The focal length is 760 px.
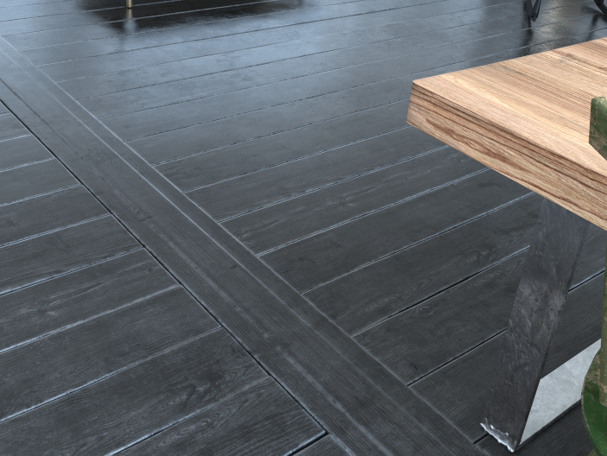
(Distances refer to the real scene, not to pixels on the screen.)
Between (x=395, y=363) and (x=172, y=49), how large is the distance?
1859 millimetres

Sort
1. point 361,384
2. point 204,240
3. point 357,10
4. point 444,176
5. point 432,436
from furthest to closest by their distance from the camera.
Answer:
point 357,10
point 444,176
point 204,240
point 361,384
point 432,436

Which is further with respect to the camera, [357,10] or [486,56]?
[357,10]

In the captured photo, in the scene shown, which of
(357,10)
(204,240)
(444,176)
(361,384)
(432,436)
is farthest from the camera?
(357,10)

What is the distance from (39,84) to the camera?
260cm

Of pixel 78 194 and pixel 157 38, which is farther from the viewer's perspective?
pixel 157 38

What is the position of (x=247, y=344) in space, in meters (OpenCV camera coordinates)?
(-0.12, 0.24, 1.61)

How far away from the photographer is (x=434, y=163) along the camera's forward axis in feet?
7.82

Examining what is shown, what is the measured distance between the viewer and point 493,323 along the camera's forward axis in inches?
68.9

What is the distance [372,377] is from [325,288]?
30 centimetres

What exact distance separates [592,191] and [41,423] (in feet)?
3.38

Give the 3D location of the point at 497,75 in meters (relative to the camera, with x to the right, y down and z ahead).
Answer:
(0.28, -0.22, 1.07)

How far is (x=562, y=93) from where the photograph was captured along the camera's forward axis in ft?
3.39

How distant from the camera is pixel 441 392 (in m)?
1.55

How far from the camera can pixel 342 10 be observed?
145 inches

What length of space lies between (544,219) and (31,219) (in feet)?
4.18

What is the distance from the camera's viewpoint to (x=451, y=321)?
1.74 meters

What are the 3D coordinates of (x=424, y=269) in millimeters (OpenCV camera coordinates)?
(299, 102, 1901)

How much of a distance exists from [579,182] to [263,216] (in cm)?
125

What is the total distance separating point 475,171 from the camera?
2365 millimetres

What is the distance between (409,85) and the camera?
9.57 ft

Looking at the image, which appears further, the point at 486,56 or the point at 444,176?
the point at 486,56

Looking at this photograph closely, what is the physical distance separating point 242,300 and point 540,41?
2459 mm
